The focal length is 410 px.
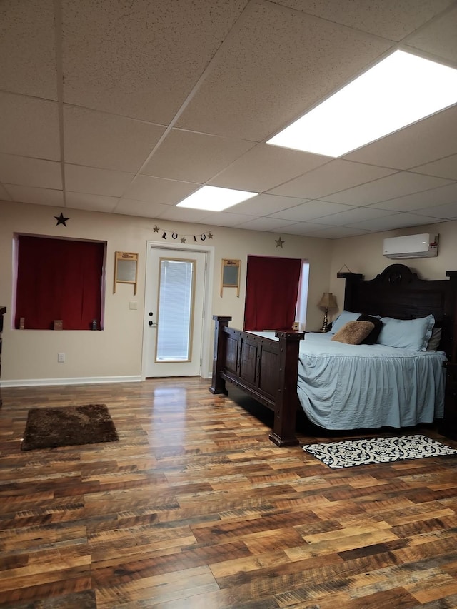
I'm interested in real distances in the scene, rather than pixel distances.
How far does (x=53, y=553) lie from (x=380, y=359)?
3256 millimetres

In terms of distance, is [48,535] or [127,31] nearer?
[127,31]

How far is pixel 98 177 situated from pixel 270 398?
2.67 metres

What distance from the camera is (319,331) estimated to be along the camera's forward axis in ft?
22.2

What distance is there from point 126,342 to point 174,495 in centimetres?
328

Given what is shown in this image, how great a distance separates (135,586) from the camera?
6.23 ft

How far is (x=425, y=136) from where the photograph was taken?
2324 millimetres

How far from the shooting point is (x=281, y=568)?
2074 millimetres

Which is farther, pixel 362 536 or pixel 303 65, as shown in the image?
pixel 362 536

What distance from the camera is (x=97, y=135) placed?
259 cm

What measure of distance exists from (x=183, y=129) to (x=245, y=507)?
2416 millimetres

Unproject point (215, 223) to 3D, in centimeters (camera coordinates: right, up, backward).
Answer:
(-19, 119, -596)

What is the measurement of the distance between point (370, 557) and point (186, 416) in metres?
2.54

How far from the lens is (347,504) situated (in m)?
2.77

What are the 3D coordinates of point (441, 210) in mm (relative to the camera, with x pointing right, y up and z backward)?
(2219, 981, -4227)

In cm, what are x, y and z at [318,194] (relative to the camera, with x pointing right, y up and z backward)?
(86, 104, -384)

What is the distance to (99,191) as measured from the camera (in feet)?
13.9

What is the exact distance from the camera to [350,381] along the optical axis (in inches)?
156

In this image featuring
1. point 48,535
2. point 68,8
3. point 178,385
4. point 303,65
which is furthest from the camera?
point 178,385

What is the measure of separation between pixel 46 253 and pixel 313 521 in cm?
468

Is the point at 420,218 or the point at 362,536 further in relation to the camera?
the point at 420,218

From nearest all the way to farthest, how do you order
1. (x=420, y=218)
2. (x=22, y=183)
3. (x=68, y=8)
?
(x=68, y=8)
(x=22, y=183)
(x=420, y=218)

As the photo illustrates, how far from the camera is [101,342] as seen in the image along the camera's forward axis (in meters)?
5.64
